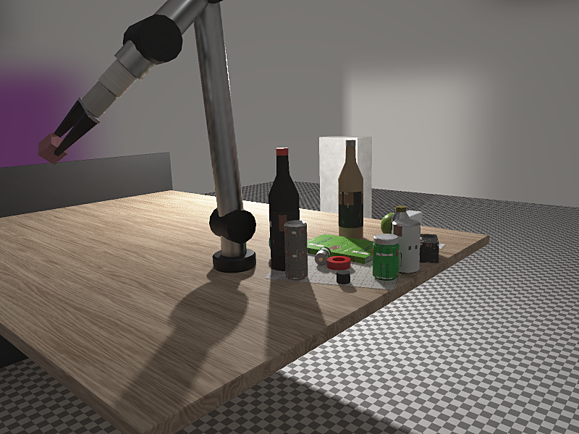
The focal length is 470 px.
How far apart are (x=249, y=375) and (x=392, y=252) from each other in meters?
0.483

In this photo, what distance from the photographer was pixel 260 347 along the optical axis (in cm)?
79.8

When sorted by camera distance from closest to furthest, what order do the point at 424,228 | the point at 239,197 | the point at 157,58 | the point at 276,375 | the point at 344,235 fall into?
1. the point at 157,58
2. the point at 239,197
3. the point at 344,235
4. the point at 424,228
5. the point at 276,375

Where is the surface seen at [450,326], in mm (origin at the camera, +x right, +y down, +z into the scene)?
(777, 529, 2291)

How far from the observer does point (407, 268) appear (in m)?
1.125

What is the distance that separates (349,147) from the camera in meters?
1.406

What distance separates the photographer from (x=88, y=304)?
1.009 m

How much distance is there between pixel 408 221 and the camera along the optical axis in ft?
3.712

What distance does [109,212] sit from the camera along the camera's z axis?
2005 mm

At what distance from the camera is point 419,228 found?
3.667 ft

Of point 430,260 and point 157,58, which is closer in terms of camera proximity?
point 157,58

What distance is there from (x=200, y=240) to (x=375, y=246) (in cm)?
63.4

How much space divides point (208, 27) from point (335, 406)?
131.5cm

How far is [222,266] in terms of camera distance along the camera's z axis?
1181mm

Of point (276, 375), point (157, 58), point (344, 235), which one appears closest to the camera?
point (157, 58)

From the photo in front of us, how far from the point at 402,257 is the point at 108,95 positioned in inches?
28.56

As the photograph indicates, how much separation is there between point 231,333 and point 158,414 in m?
0.242

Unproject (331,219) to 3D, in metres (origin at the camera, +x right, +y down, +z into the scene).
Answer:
(0.153, 0.009, 1.740)

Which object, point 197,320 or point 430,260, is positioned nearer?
point 197,320

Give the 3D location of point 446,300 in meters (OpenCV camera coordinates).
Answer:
(0.863, 0.458, 2.604)

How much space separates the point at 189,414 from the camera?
64.6 cm

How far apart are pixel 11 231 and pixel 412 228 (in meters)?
1.423

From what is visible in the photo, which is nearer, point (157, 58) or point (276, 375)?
point (157, 58)
